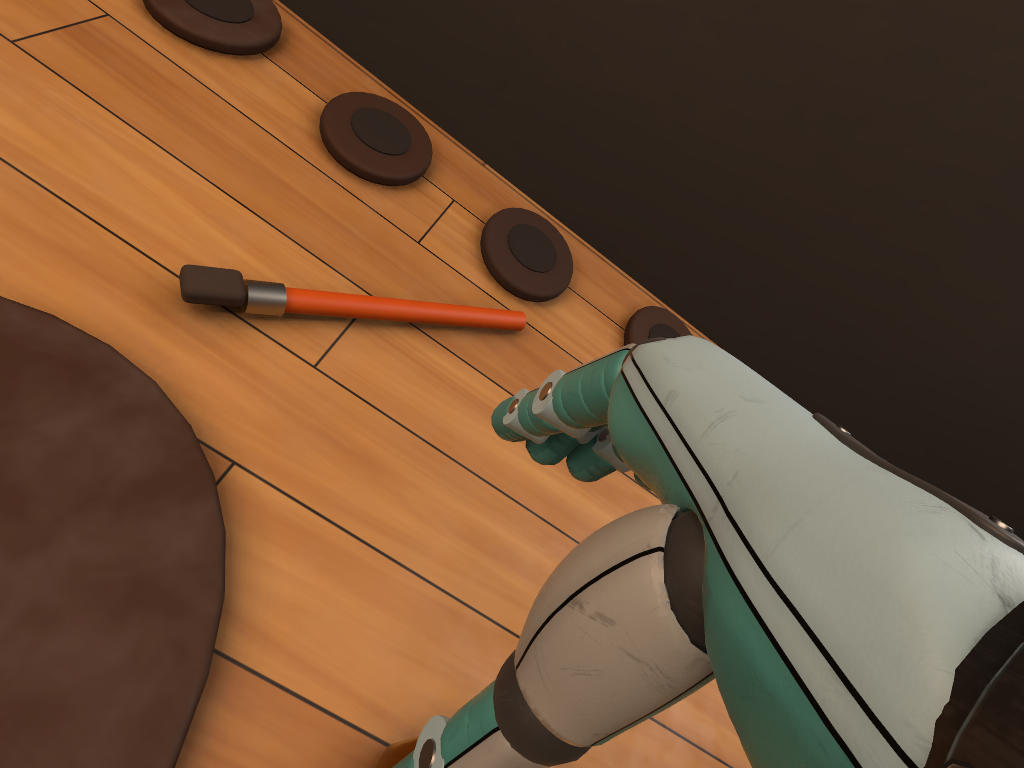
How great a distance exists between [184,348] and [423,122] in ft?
1.592

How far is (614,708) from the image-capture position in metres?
0.100

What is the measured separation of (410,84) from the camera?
101.9 centimetres

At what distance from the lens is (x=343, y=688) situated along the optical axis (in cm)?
39.8

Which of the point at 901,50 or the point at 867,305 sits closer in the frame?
the point at 901,50

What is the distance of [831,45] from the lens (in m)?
0.815

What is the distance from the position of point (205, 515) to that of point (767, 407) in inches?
14.92

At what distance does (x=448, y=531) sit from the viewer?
50.1cm

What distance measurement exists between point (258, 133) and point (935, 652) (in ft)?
2.305

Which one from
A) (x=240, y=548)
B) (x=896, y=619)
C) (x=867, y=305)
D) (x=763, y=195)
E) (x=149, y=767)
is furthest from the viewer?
(x=867, y=305)

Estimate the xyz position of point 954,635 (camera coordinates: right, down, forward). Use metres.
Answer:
(0.046, 0.026, 0.063)

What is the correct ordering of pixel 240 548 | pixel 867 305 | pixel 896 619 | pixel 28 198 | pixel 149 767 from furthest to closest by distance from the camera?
1. pixel 867 305
2. pixel 28 198
3. pixel 240 548
4. pixel 149 767
5. pixel 896 619

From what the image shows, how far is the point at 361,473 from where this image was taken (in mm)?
486

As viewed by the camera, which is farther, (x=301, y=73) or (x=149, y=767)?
(x=301, y=73)

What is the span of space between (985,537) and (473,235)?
696 millimetres

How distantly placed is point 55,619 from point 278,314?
0.879 ft

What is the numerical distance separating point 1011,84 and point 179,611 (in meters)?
1.079

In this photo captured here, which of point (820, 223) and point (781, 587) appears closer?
point (781, 587)

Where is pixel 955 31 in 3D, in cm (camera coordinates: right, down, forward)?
(56.1, -44.6, 76.8)

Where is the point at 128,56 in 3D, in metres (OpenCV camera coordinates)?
(-0.371, -0.317, 0.587)

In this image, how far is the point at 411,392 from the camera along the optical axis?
55.6 centimetres

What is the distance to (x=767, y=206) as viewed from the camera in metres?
0.976

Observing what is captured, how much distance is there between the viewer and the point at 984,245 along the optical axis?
36.19 inches
